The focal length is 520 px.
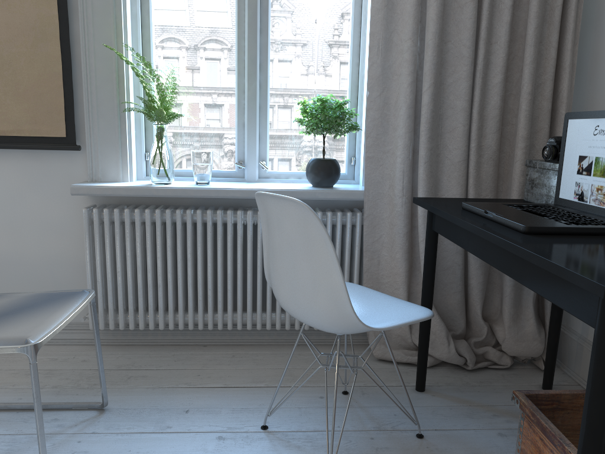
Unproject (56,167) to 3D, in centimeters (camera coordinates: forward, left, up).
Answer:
(231, 108, 30)

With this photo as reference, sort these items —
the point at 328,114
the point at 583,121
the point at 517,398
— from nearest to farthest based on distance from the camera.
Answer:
the point at 517,398 → the point at 583,121 → the point at 328,114

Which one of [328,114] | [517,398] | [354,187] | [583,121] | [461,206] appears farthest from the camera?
[354,187]

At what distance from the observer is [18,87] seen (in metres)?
2.20

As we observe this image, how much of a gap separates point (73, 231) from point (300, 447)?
4.66 ft

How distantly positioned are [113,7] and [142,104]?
406 millimetres

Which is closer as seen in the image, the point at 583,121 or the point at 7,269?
the point at 583,121

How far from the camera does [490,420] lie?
187 centimetres

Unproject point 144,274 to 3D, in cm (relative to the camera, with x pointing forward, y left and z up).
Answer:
(232, 70, -17)

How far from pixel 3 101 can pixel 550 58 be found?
2258mm

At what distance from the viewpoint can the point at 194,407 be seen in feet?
6.26

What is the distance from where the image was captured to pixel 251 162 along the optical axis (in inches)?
95.6

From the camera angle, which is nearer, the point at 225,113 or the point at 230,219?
the point at 230,219

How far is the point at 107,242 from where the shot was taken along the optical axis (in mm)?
2241

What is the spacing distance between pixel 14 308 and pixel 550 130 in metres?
2.11

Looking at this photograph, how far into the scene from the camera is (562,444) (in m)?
1.24

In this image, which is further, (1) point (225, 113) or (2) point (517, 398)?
(1) point (225, 113)

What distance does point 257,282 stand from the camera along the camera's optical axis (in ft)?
7.62

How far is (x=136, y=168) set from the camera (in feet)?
7.84

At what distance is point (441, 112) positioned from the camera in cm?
213

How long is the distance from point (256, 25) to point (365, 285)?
4.08 feet

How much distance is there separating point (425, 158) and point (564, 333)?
3.33 feet

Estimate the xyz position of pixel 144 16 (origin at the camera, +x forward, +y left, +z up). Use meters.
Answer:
(2.30, 0.69, 0.96)
